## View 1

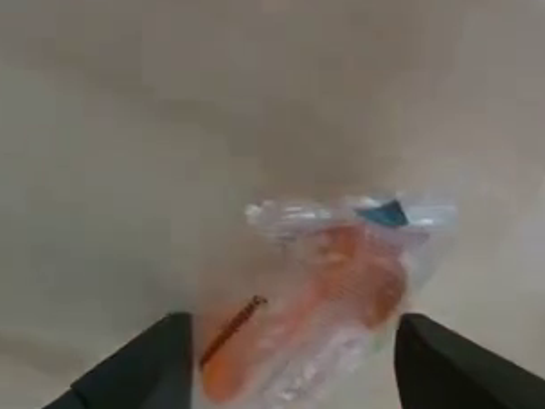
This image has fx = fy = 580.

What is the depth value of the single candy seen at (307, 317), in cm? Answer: Maybe 12.0 cm.
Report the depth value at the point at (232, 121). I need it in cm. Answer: That's 10.2 cm.
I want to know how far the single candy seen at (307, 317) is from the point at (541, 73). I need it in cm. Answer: Approximately 6.4 cm.
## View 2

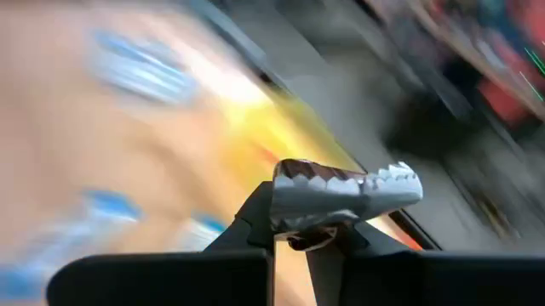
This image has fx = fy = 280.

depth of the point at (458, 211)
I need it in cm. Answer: Around 225.8 cm.
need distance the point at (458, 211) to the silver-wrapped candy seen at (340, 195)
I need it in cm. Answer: Close to 271.6 cm.
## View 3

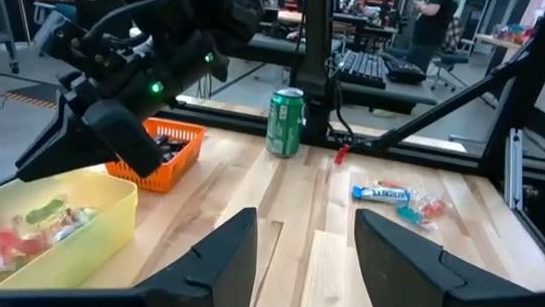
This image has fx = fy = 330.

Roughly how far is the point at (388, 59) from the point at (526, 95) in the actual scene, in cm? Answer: I get 79.1 cm.
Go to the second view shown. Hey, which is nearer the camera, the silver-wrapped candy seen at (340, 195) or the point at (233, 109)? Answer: That's the silver-wrapped candy seen at (340, 195).
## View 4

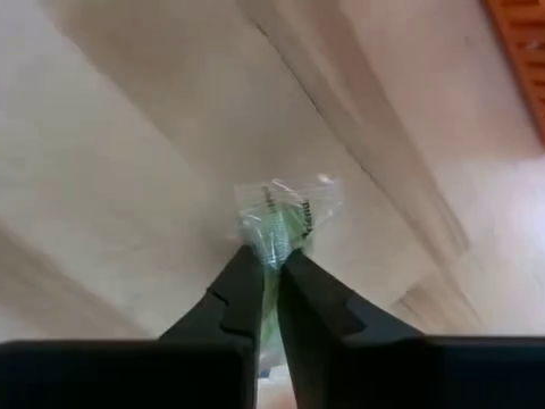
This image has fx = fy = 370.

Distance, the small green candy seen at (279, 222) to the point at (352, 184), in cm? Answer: I get 2.7 cm.
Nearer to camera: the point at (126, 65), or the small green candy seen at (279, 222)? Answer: The point at (126, 65), by the look of it.
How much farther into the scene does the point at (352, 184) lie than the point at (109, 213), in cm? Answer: Estimated 2.3 cm.
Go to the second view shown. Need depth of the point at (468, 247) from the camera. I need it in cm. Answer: I'd estimate 200.9 cm.
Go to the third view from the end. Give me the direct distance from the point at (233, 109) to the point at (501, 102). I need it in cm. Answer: Close to 298.7 cm.
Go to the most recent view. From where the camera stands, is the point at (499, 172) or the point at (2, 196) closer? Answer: The point at (2, 196) is closest.
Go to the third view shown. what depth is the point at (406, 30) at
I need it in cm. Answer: 364.6 cm or so.
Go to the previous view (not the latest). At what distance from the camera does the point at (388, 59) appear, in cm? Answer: Close to 131.2 cm.
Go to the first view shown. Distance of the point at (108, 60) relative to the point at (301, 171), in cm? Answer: About 3.9 cm, straight-line.
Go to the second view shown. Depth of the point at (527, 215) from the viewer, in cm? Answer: Close to 262.4 cm.
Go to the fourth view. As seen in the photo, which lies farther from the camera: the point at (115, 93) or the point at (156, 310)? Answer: Probably the point at (156, 310).
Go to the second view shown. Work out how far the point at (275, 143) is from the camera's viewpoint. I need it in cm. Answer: Its depth is about 40.4 cm.
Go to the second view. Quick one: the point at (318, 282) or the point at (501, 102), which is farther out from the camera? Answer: It would be the point at (501, 102).
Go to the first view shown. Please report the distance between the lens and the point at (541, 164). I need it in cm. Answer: Around 12.0 cm.
